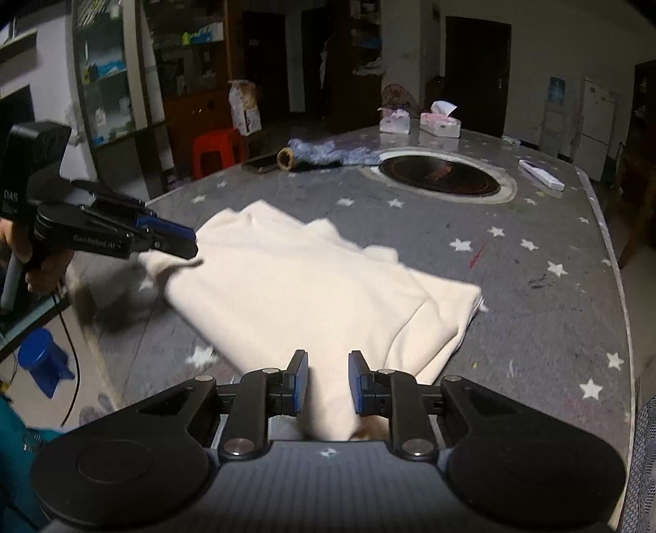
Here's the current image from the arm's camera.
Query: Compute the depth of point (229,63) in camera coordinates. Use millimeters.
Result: 1911
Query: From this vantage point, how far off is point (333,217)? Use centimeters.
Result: 37.2
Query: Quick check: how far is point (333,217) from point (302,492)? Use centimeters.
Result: 34.9
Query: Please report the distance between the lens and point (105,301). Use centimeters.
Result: 26.1
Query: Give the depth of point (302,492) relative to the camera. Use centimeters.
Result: 4.5
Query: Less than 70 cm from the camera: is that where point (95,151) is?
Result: no
